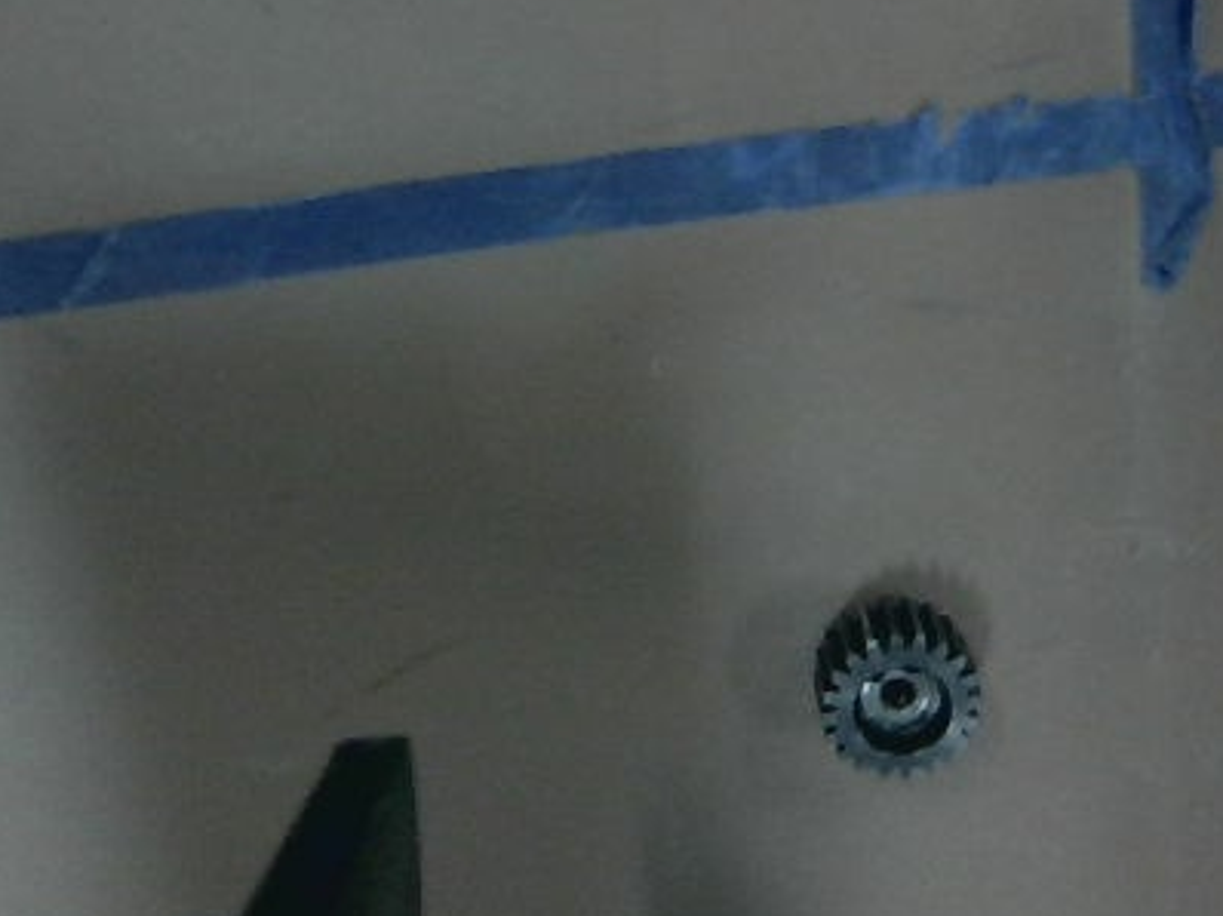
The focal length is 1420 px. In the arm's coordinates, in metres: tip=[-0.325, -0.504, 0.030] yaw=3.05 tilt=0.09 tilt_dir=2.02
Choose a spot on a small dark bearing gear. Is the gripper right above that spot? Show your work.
Small dark bearing gear: pixel (895, 668)
Spot straight below the gripper: (812, 628)
Error right in the picture ≈ 0.010 m
Error up in the picture ≈ -0.003 m
Picture right, in the arm's axes = (cos(yaw), sin(yaw)) = (cos(3.05), sin(3.05)) = (-0.996, 0.091)
Picture up, in the arm's axes = (-sin(yaw), cos(yaw)) = (-0.091, -0.996)
Move = error right × picture right + error up × picture up = 0.010 × (-0.996, 0.091) + (-0.003) × (-0.091, -0.996) = (-0.010, 0.004) m
Goal = tip + move = (-0.325, -0.504) + (-0.010, 0.004) = (-0.335, -0.500) m
Length of the move = √((-0.010)² + 0.004²) = 0.011 m
Lined up (within 0.02 m)? 0.011 < 0.02, so yes
